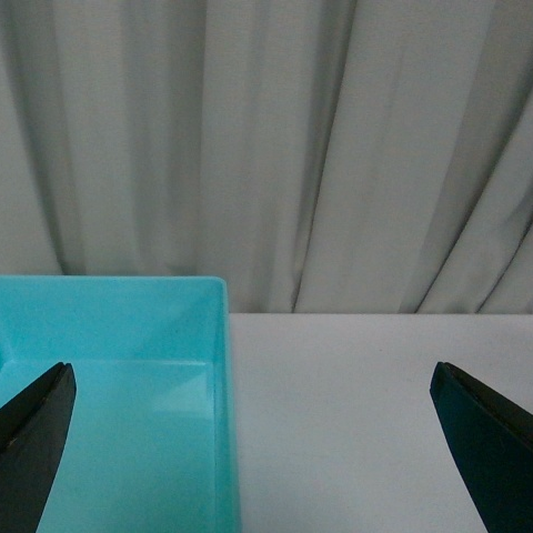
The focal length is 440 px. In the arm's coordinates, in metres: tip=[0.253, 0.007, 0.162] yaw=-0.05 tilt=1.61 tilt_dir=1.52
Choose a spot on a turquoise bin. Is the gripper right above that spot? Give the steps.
Turquoise bin: at (148, 463)
Spot straight below the gripper: below the image
Error right in the image ≈ -0.051 m
Error up in the image ≈ 0.173 m
Image right, in the arm's axes = (cos(yaw), sin(yaw)) = (cos(-0.05), sin(-0.05)) = (0.999, -0.050)
Image up, in the arm's axes = (-sin(yaw), cos(yaw)) = (0.050, 0.999)
Move = error right × image right + error up × image up = -0.051 × (0.999, -0.050) + 0.173 × (0.050, 0.999) = (-0.042, 0.175) m
Goal = tip + move = (0.253, 0.007) + (-0.042, 0.175) = (0.211, 0.182) m
Distance to move = √((-0.042)² + 0.175²) = 0.180 m
Lined up (within 0.02 m)? 0.180 ≥ 0.02, so no
